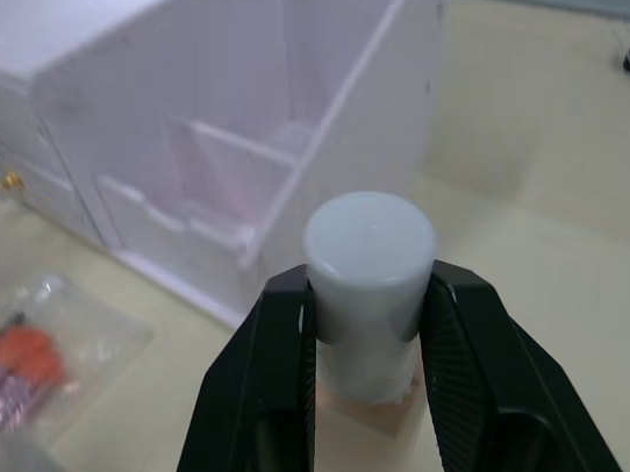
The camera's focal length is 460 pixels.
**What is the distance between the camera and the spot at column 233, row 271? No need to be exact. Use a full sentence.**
The distance between the lens and the spot at column 233, row 271 is 212 millimeters.

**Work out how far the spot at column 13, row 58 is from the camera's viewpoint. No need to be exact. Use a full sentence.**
The camera sees the spot at column 13, row 58 at a depth of 215 millimeters.

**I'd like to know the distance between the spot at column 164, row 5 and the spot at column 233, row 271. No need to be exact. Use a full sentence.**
The distance of the spot at column 164, row 5 from the spot at column 233, row 271 is about 142 millimeters.

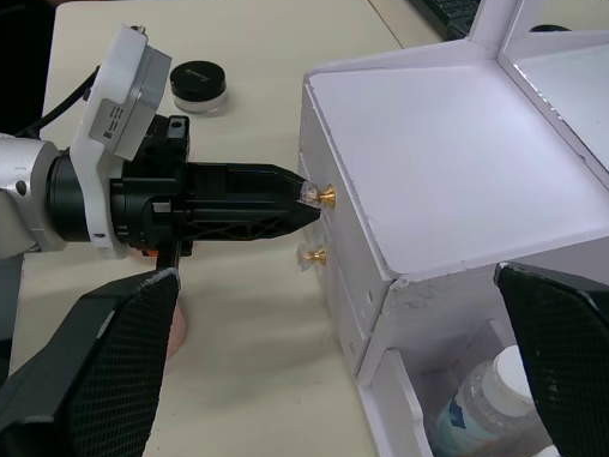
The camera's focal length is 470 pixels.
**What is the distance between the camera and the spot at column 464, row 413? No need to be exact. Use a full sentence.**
The distance between the lens and the spot at column 464, row 413 is 203 millimeters.

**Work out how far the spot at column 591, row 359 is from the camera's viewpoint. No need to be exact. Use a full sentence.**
The camera sees the spot at column 591, row 359 at a depth of 72 millimeters.

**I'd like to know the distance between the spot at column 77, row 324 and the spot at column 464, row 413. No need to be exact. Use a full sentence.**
The distance of the spot at column 77, row 324 from the spot at column 464, row 413 is about 182 millimeters.

